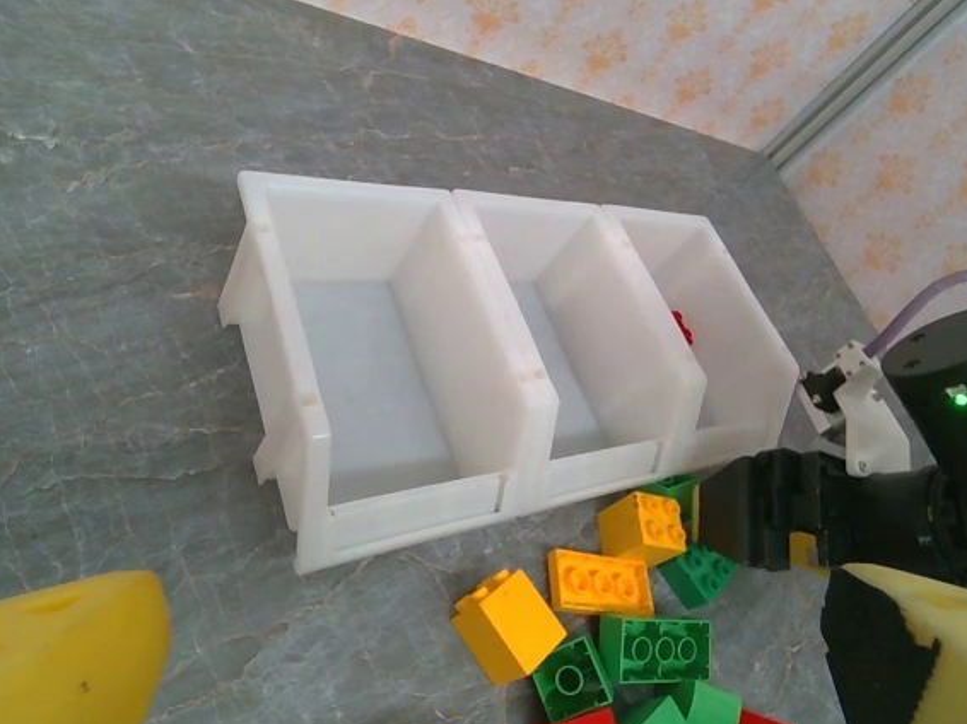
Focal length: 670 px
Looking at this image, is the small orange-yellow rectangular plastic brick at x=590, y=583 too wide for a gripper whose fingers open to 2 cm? yes
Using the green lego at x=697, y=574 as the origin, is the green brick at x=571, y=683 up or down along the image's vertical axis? down
